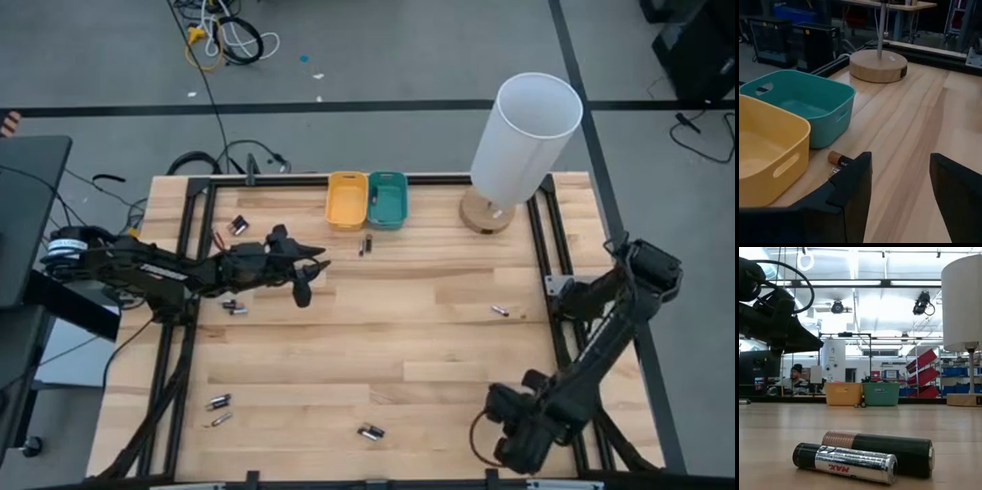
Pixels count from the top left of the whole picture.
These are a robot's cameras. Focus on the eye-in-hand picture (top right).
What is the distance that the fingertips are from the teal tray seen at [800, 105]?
~31.8 cm
